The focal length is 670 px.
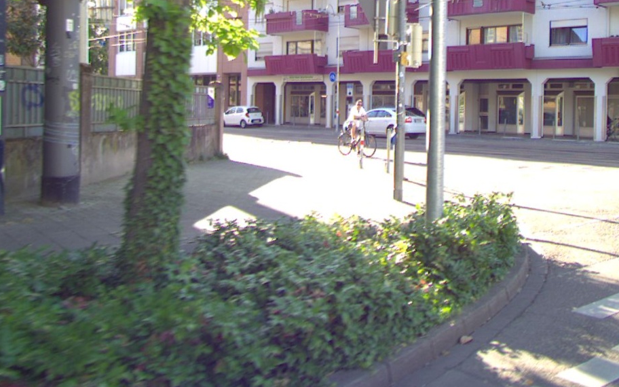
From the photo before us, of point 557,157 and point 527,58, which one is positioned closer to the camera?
point 557,157

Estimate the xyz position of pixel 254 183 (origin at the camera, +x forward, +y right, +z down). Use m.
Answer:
(11.75, -0.95, -0.18)

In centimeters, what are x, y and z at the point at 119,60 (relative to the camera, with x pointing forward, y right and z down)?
(6239, -1765, -1199)

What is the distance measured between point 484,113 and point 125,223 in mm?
35995

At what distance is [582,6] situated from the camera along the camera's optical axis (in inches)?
1243

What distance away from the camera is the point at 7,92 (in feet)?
28.8

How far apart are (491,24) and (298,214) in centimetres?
2969

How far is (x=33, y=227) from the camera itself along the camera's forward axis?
752 centimetres

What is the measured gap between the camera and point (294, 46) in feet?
153

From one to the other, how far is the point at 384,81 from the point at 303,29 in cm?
628

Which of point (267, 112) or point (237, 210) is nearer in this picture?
point (237, 210)

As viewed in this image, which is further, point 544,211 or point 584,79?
point 584,79

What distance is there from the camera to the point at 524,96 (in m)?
38.2

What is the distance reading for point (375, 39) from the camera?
44.1ft

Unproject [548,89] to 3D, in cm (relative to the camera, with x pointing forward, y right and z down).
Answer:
(3719, 1344, -560)

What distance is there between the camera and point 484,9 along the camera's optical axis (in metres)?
33.4

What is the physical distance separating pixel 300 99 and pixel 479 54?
1921 centimetres

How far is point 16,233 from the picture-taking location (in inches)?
287

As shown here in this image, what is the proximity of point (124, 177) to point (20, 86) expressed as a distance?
3.36 m

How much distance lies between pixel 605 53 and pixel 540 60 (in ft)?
12.0

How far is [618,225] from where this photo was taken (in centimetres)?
904

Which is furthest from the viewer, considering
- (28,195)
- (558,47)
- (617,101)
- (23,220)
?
(617,101)

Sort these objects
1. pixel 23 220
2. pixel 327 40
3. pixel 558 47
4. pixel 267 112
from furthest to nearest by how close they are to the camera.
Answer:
pixel 267 112 → pixel 327 40 → pixel 558 47 → pixel 23 220
